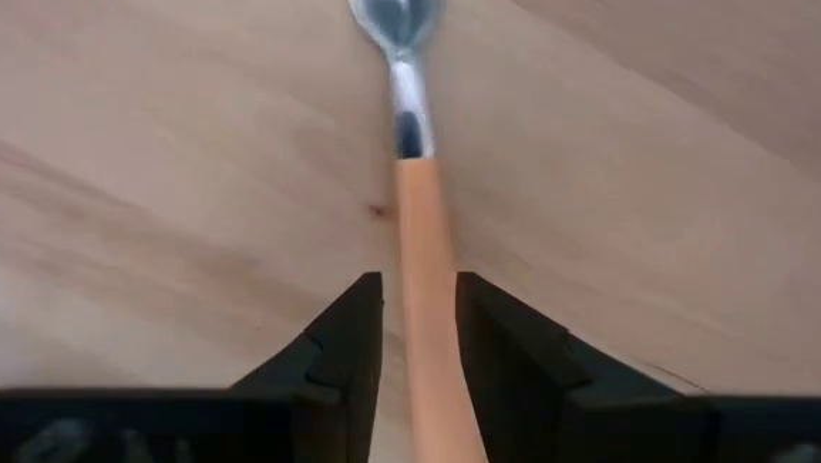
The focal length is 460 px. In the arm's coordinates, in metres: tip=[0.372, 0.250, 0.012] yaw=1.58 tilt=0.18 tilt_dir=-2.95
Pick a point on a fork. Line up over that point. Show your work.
Fork: at (414, 225)
Where the gripper would land: (419, 270)
Offset right in the picture: about -0.002 m
Offset up in the picture: about 0.012 m
Picture right, in the arm's axes = (cos(yaw), sin(yaw)) = (cos(1.58), sin(1.58)) = (-0.009, 1.000)
Picture up, in the arm's axes = (-sin(yaw), cos(yaw)) = (-1.000, -0.009)
Move = offset right * picture right + offset up * picture up = -0.002 * (-0.009, 1.000) + 0.012 * (-1.000, -0.009) = (-0.012, -0.002) m
Target = tip + move = (0.372, 0.250) + (-0.012, -0.002) = (0.360, 0.248) m
Distance to move = sqrt((-0.012)^2 + (-0.002)^2) = 0.012 m
Already lined up (within 0.02 m)? 0.012 < 0.02, so yes
